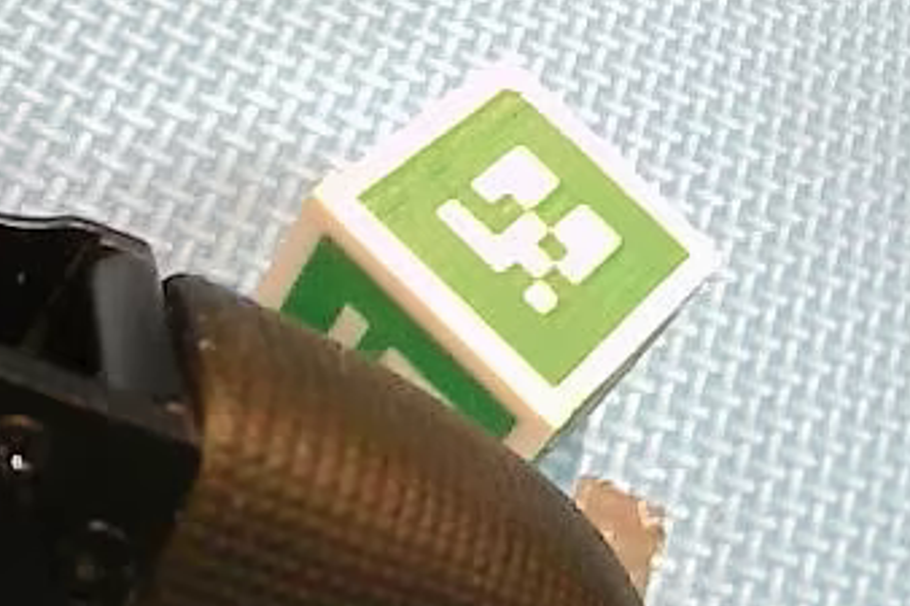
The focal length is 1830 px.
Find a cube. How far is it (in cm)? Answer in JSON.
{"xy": [491, 257], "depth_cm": 17.2}
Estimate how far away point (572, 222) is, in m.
0.178
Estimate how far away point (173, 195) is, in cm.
21.5
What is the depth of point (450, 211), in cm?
17.5
